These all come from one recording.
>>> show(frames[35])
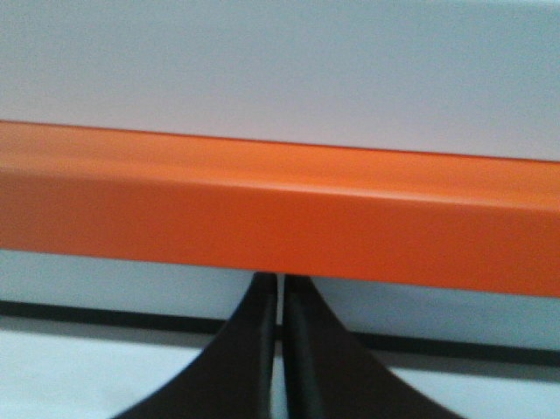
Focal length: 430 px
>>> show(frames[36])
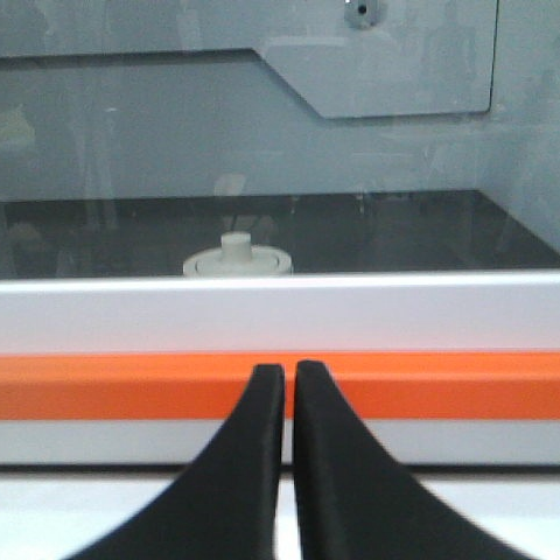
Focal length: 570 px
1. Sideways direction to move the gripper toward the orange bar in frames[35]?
right
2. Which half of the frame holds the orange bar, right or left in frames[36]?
left
